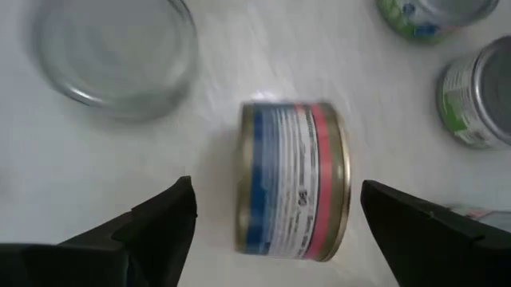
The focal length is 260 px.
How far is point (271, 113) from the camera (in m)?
0.12
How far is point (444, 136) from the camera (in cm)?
21.9
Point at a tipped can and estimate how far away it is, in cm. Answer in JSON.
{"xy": [294, 179], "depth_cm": 11.1}
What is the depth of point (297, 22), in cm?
20.4
